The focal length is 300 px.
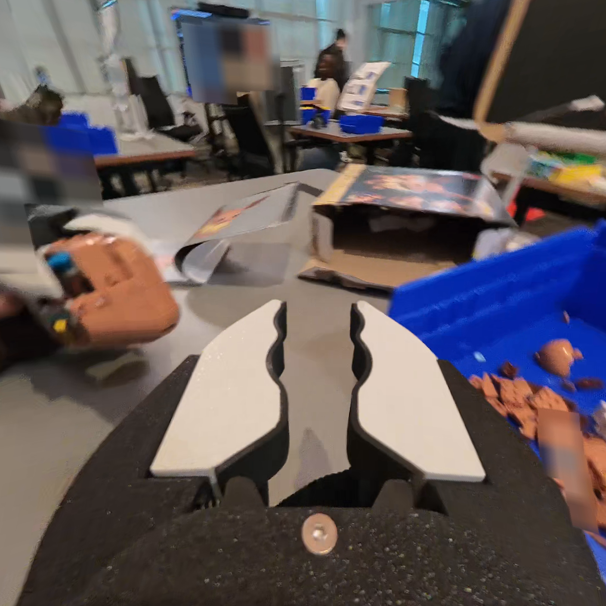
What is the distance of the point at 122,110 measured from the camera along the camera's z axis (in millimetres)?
1992

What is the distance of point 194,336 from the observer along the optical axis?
0.322 m

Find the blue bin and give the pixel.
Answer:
(505,287)

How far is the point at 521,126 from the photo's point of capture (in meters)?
0.425

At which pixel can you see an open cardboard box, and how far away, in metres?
(396, 237), 0.519 metres

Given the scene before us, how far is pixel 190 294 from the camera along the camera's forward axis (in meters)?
0.387

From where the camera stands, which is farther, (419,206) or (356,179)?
(356,179)

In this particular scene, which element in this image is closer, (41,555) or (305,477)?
(41,555)

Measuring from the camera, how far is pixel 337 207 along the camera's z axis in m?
0.450

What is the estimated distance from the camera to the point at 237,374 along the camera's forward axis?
86mm

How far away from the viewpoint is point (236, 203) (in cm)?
44.1

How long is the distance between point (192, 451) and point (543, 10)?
63.9 cm

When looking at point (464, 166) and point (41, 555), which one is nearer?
point (41, 555)

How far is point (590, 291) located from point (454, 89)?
113.3 centimetres

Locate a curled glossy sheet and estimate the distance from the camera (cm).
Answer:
[229,233], 35.6 cm

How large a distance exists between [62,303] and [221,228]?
0.228 meters

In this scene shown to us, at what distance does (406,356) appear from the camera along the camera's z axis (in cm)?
9.3

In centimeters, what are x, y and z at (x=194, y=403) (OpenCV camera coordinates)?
(-2.7, 2.6, 7.7)

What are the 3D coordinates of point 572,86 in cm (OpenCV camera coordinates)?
(34.8, -27.7, 38.8)

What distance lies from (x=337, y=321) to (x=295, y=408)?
0.123 meters
